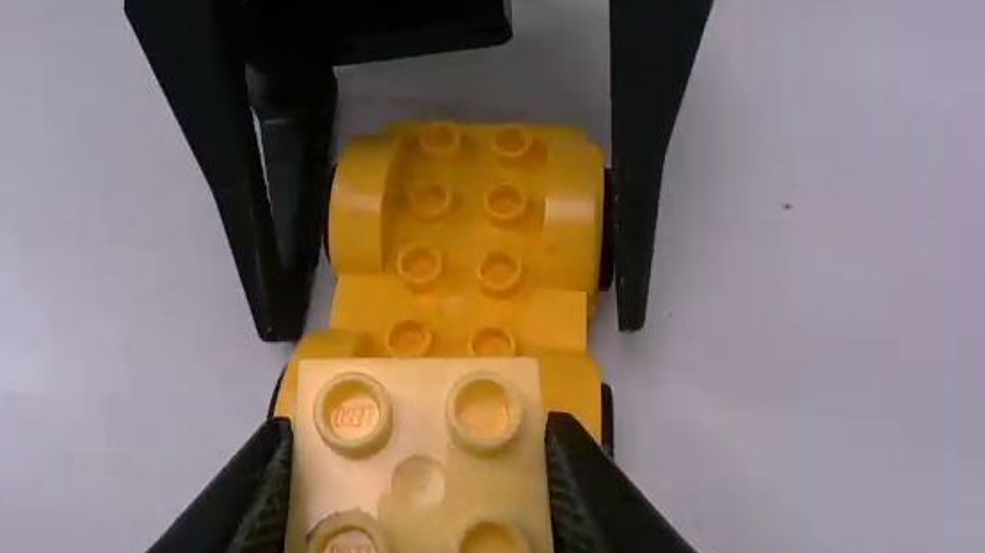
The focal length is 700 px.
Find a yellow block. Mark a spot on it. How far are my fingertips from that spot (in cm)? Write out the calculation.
Where the fingertips would meet: pixel (423, 455), depth ≈ 9.5 cm
Yellow block: pixel (418, 489), depth ≈ 8.5 cm
Ahead = object depth - fingertip depth = 8.5 - 9.5 = -1.0 cm
Right of the fingertips ≈ -0.1 cm
Down from the fingertips ≈ 0.0 cm
Distance = √(ahead² + right² + down²) = √((-1.0)² + (-0.1)² + 0.0²) = 1.0 cm
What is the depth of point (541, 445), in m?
0.09
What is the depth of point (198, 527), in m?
0.07
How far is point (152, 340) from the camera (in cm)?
16.7
